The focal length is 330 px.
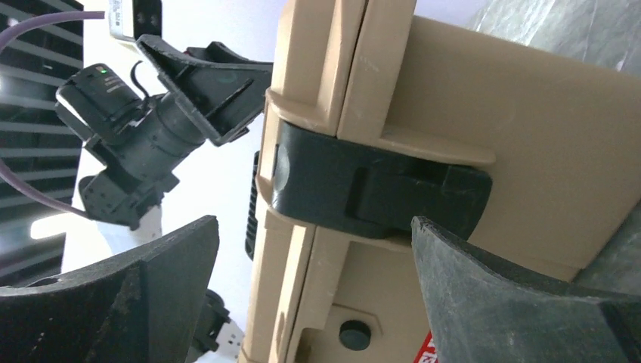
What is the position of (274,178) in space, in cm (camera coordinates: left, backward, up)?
(2.9, -18.4, 0.1)

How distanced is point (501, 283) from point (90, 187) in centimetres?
39.2

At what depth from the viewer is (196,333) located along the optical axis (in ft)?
1.56

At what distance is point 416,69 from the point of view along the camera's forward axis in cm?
15.8

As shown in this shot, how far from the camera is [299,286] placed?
0.666 feet

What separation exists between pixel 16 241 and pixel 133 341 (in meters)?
2.90

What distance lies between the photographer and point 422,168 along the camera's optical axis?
0.16 m

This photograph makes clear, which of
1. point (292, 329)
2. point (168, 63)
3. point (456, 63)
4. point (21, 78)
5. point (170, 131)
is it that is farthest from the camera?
point (21, 78)

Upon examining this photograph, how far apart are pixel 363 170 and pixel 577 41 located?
257 millimetres

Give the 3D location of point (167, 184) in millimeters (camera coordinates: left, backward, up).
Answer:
(192, -395, -6)

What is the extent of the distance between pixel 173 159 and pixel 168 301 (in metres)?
0.27

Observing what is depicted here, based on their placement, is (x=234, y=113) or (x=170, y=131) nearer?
(x=234, y=113)

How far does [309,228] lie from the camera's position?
0.599ft

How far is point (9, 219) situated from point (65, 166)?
0.46m

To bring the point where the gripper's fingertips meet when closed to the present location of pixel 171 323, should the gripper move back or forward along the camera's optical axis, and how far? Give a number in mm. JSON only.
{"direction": "back", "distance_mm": 46}

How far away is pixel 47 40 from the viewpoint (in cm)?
192.7

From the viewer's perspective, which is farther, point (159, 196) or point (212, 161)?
point (212, 161)

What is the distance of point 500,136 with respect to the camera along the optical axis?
0.555ft

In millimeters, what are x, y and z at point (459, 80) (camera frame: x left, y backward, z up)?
(-65, -160, 49)

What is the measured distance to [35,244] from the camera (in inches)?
89.42

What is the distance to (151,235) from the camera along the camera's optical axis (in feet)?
1.32

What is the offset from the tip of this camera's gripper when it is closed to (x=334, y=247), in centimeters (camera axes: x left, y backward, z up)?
(-1.0, -3.6, -2.0)

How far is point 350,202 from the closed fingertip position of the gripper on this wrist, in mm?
27

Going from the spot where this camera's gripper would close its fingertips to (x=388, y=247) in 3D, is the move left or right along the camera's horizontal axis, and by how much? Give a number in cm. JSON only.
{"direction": "right", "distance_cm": 4.0}

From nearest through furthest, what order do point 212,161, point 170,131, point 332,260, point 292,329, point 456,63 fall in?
point 456,63
point 332,260
point 292,329
point 170,131
point 212,161

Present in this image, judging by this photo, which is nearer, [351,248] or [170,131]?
[351,248]
